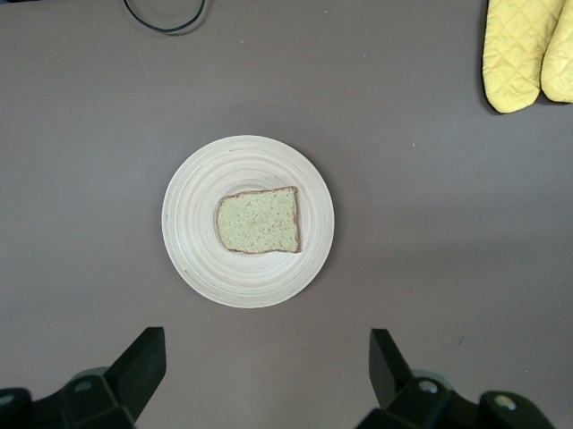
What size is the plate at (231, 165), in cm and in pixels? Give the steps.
Actual span ≈ 30.4 cm
Opposite edges: (248, 136), (248, 307)
Span in the image = 307 - 136 = 171 px
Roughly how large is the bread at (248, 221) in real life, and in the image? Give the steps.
Actual span ≈ 14.3 cm
Opposite edges: (217, 223), (297, 219)
Span in the image = √((297 - 217)² + (223 - 219)²) = 80 px
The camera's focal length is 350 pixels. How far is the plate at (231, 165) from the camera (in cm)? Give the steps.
Distance from the camera = focal length · actual span / span in the image = 350 · 30.4 / 171 = 62.2 cm
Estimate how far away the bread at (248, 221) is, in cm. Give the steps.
Distance from the camera = focal length · actual span / span in the image = 350 · 14.3 / 80 = 62.6 cm
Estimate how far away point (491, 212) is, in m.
0.626
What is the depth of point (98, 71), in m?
0.619
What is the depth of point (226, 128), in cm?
62.8
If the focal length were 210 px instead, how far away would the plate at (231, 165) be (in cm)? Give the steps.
Distance from the camera = focal length · actual span / span in the image = 210 · 30.4 / 171 = 37.3 cm
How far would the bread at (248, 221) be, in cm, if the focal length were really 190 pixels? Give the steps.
Distance from the camera = focal length · actual span / span in the image = 190 · 14.3 / 80 = 34.0 cm
